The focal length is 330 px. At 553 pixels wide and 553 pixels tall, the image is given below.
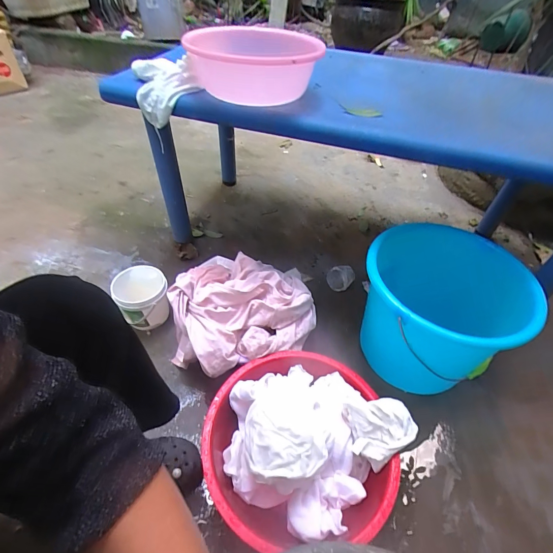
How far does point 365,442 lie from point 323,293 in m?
0.46

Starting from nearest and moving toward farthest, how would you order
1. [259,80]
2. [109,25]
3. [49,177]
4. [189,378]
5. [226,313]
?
[259,80]
[226,313]
[189,378]
[49,177]
[109,25]

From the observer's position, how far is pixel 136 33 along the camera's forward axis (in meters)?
2.16

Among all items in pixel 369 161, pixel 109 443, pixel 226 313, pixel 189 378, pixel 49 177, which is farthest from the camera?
pixel 369 161

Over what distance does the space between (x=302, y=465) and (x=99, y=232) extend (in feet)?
3.08

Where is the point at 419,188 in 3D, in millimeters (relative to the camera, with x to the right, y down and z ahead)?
(570, -351, 1331)

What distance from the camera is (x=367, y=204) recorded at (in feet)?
4.21

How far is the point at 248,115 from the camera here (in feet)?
2.18

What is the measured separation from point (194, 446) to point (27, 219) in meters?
0.91

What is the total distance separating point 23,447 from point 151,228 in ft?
3.23

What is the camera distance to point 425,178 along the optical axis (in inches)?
53.18

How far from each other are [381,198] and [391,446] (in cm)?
100.1

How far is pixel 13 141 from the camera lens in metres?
1.42

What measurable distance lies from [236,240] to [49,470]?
3.053 feet

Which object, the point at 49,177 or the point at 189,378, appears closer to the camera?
the point at 189,378

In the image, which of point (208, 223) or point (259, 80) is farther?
point (208, 223)

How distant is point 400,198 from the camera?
131.7cm

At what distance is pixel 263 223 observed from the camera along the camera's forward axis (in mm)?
1204

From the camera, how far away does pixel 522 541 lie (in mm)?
587

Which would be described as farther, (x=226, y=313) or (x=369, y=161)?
(x=369, y=161)

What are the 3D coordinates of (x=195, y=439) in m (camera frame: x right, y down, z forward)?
(-0.164, 0.333, 0.678)

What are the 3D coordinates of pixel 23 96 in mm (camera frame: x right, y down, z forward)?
(-1307, -929, 1717)

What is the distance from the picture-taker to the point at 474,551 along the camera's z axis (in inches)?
22.05
